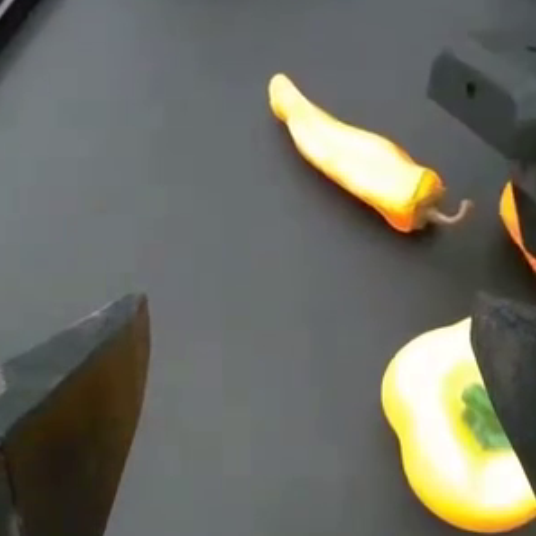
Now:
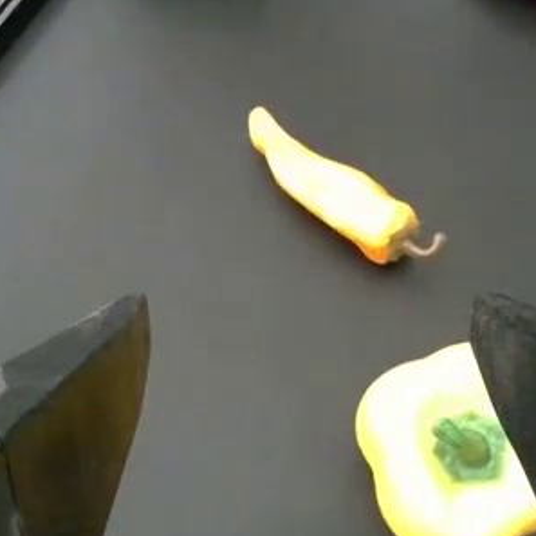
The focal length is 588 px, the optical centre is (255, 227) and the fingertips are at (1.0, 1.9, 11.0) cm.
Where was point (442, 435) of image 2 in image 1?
[471, 401]
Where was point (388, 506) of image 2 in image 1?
[416, 475]
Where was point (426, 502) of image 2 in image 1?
[454, 470]
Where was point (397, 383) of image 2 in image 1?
[424, 351]
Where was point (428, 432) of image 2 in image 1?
[457, 398]
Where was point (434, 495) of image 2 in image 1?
[462, 463]
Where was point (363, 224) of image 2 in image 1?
[386, 192]
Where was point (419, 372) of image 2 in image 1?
[446, 339]
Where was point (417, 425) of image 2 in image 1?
[446, 391]
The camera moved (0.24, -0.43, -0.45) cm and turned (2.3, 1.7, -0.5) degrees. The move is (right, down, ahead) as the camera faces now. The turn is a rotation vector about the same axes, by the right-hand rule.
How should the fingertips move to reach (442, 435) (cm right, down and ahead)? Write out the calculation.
In image 1: (471, 401)
Lens distortion: small, but there's too little parallax to triangulate reliably
Depth ≈ 20.9 cm
Right of the camera = (x − centre x) × depth ÷ focal length = (442 − 255) × 20.9 ÷ 588 = 6.6 cm
Down from the camera = (y − centre y) × depth ÷ focal length = (435 − 227) × 20.9 ÷ 588 = 7.4 cm
From the fingertips = (right, down, depth) − fingertips = (6.6, 7.4, 20.9) − (1.0, 1.9, 11.0) = (5.6, 5.5, 9.9) cm
Is that point where the fingertips would close? no
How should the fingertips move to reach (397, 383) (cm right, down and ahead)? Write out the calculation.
In image 1: (424, 351)
Lens distortion: small
With the camera's turn undone = (424, 351) rotated by (-2.3, -1.7, 0.5) degrees = (406, 376)
Disparity in x = 406 − 397 = 9 px, too small to triangulate
Depth ≈ 22.6 cm
Right of the camera = (x − centre x) × depth ÷ focal length = (397 − 255) × 22.6 ÷ 588 = 5.5 cm
Down from the camera = (y − centre y) × depth ÷ focal length = (383 − 227) × 22.6 ÷ 588 = 6.0 cm
From the fingertips = (right, down, depth) − fingertips = (5.5, 6.0, 22.6) − (1.0, 1.9, 11.0) = (4.5, 4.1, 11.6) cm
Is that point where the fingertips would close? no
